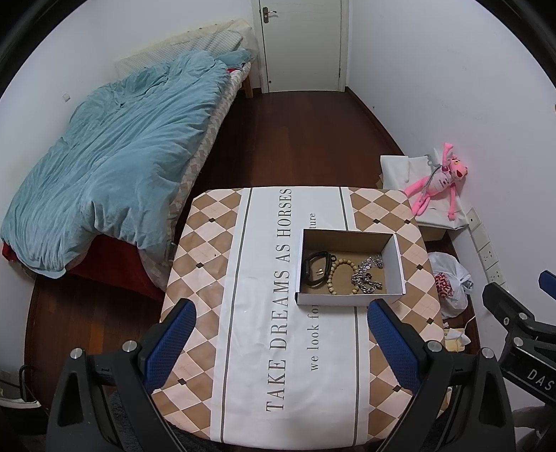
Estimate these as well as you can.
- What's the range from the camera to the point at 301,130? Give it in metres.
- 1.546 metres
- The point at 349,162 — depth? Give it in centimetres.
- 129.3 centimetres
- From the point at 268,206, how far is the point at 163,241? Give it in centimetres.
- 26.5 centimetres
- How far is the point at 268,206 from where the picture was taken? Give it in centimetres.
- 51.0 centimetres
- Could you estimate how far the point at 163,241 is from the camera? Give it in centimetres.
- 46.5 centimetres
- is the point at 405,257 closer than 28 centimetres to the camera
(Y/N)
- N
